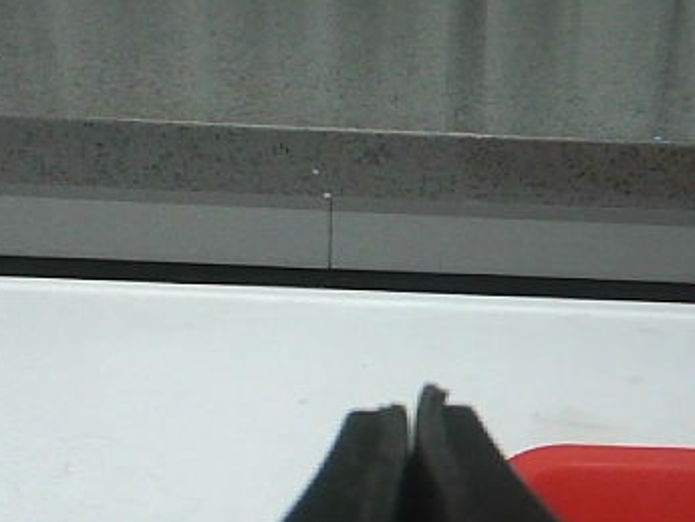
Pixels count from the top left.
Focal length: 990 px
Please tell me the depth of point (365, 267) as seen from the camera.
580 mm from the camera.

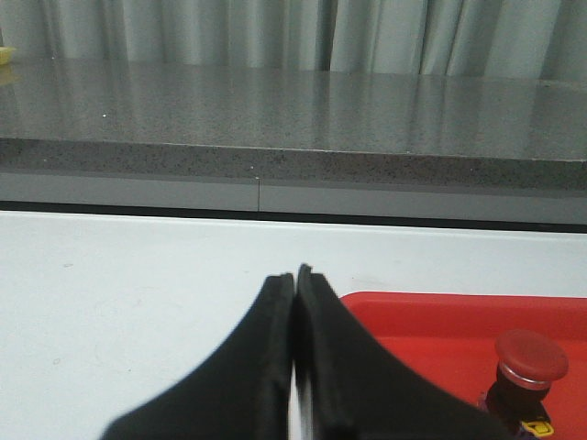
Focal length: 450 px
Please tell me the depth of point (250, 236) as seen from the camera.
534 mm from the camera.

